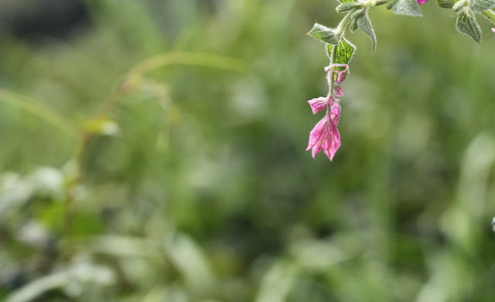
- how far is it the green leaf at pixel (367, 29) to the drooping pink flower at pixel (326, 132)
[millimetres] Roughly is fine.
- 38 millimeters.
- Tell me how far into the scene the drooping pink flower at pixel (326, 132) sits, measured from the camera. [millimetres] Roughly is fine.
- 304 millimeters.
- Under 500 millimeters from the camera, the thin stem at pixel (334, 50)? Reply YES or NO.
- YES.
- Find out if the green leaf at pixel (367, 29) is farther than 200 millimeters from the camera
Reply YES or NO.
- YES.
- how far away is the surface at (334, 38) from the camera in this shot
[millimetres] Roughly is fine.
- 287 millimeters.
- the depth at the surface at (322, 107) (millimetres)? Roughly is fine.
- 299 millimeters.
- Find the distance between the surface at (322, 144) and the camera. [millimetres] Roughly is fine.
- 306 millimeters.
- Estimate depth: the surface at (356, 11). [millimetres] Roughly is fine.
- 291 millimeters.
